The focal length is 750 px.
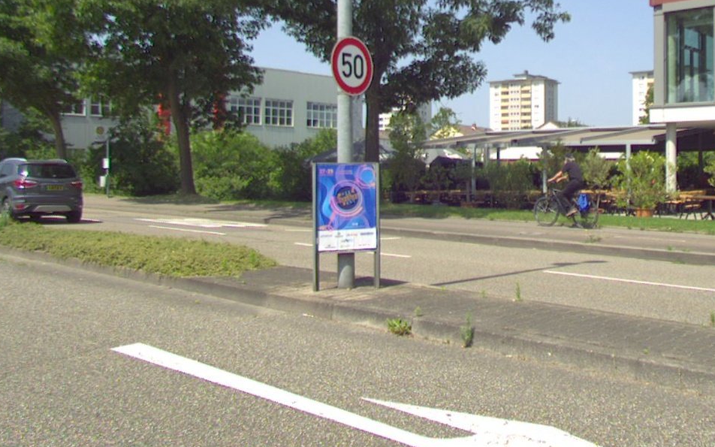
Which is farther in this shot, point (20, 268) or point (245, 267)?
point (20, 268)

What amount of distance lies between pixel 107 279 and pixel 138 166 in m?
38.8

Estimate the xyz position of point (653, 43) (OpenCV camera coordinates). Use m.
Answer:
(10.44, -6.13, 24.93)

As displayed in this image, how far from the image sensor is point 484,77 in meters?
25.3

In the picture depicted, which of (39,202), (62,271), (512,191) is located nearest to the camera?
(62,271)

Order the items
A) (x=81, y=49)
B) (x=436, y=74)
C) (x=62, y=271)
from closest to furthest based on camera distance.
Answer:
(x=62, y=271), (x=436, y=74), (x=81, y=49)

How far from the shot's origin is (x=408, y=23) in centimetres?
2234

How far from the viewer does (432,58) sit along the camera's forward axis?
78.2 ft

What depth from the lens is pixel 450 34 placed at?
22.5 meters

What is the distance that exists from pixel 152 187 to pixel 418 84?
28.0 meters

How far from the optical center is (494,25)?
2128 centimetres

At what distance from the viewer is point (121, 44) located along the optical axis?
34.1m

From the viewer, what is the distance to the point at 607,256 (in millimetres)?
14268

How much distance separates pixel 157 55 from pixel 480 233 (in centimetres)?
1927

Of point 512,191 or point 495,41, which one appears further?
point 512,191

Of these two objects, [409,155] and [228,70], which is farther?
[228,70]

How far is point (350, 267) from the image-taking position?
36.5ft

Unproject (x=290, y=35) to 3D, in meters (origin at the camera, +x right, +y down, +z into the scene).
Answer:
(-2.62, -7.20, 29.51)

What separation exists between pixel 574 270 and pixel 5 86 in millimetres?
38301

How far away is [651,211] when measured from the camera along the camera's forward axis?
2168 centimetres

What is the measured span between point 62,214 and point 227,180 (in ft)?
83.1

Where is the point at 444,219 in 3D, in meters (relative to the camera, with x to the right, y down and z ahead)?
(2.54, -0.11, 21.42)

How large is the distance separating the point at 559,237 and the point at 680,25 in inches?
586
